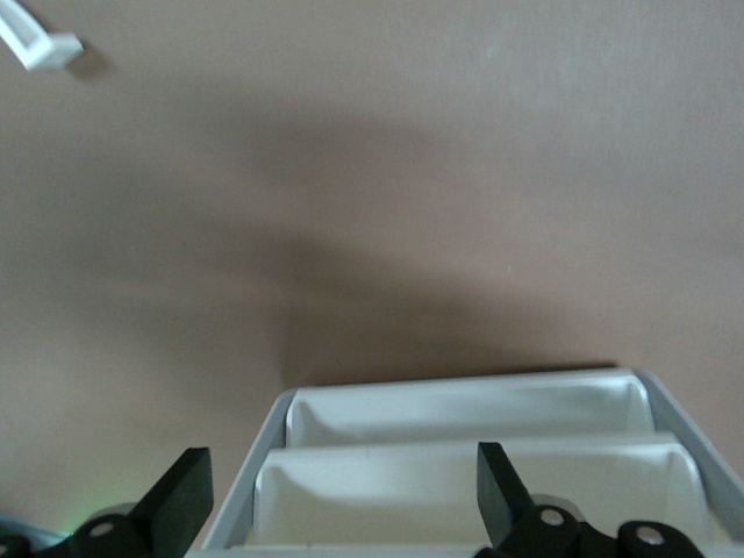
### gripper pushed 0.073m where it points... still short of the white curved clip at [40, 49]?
Yes

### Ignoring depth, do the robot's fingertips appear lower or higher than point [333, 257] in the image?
The robot's fingertips are lower in the image.

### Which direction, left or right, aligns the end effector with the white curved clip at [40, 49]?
That's left.

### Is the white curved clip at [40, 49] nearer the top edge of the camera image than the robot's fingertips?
Yes.

